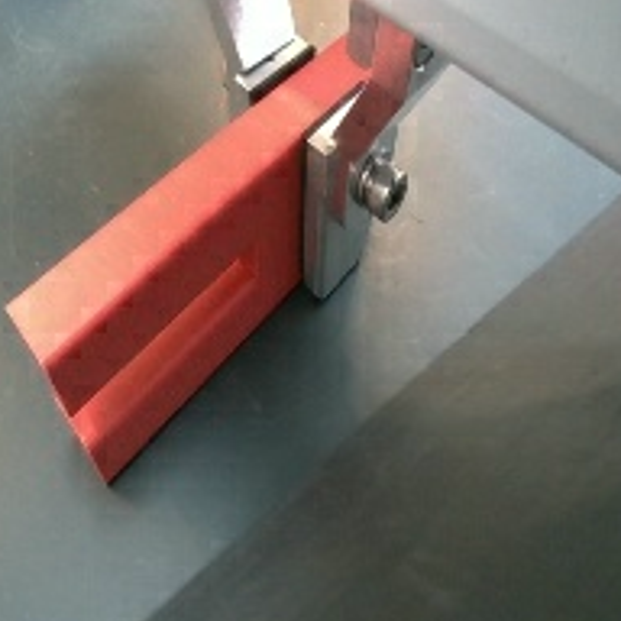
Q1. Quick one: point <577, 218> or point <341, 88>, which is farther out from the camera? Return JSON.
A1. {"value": "point <577, 218>"}

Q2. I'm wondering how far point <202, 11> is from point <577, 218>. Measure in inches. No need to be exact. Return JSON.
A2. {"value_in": 6}

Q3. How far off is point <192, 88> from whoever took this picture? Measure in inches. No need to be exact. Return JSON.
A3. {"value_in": 7}

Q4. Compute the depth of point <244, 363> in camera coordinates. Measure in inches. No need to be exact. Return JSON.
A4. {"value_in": 5}

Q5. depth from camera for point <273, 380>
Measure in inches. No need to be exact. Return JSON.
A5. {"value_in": 5}

